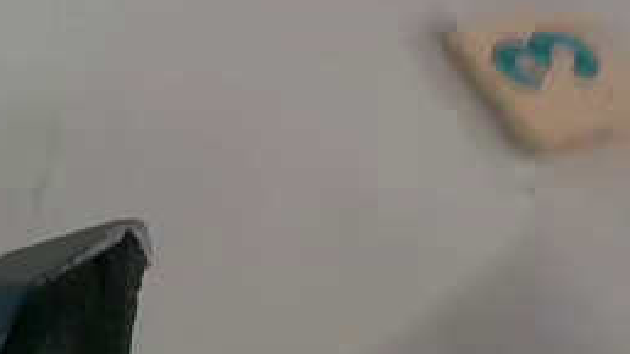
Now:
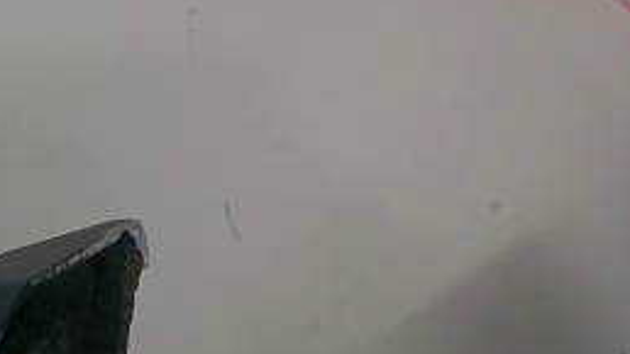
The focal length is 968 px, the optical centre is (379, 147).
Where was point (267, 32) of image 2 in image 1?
[249, 284]
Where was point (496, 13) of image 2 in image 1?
[520, 223]
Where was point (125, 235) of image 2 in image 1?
on the gripper
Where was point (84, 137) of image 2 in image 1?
out of view
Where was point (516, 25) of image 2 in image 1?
[545, 239]
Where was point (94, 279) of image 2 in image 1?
on the gripper
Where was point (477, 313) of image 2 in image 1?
out of view
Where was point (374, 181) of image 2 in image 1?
out of view
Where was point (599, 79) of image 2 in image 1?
out of view
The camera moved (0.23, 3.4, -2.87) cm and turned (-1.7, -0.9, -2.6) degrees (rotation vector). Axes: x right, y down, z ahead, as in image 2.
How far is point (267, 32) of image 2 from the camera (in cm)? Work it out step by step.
In image 1: (249, 284)
Lens distortion: small
Corrected for the turn = (249, 284) rotated by (1.7, 0.9, 2.6) degrees = (259, 249)
Disparity in y = 249 - 32 = 217 px
Pixels from centre = 249 - 147 = 102 px
Depth = (focal length * move down - pixels from centre * move ahead) / disparity = (968 * 3.4 - 102 * (-2.87)) / 217 = (3291.2 - (-292.74)) / 217 = 3583.94 / 217 = 16.5 cm
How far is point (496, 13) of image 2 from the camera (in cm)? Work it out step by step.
In image 1: (520, 223)
Lens distortion: small
Corrected for the turn = (520, 223) rotated by (1.7, 0.9, 2.6) degrees = (532, 201)
Disparity in y = 201 - 13 = 188 px
Pixels from centre = 201 - 147 = 54 px
Depth = (focal length * move down - pixels from centre * move ahead) / disparity = (968 * 3.4 - 54 * (-2.87)) / 188 = (3291.2 - (-154.98)) / 188 = 3446.18 / 188 = 18.3 cm
